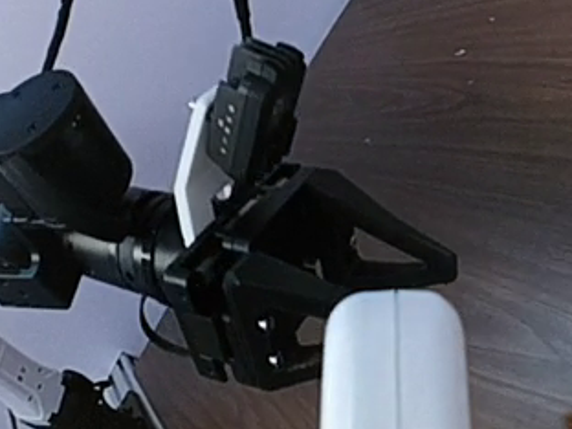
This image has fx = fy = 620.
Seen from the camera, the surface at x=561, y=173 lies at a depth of 42.6 cm.
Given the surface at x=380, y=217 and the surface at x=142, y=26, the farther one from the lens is the surface at x=142, y=26.
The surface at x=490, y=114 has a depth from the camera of 52.9 cm.
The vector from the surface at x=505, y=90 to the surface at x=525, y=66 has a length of 2.9 cm.
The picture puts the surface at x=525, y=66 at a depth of 51.9 cm.
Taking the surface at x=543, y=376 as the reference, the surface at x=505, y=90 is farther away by 16.7 cm.
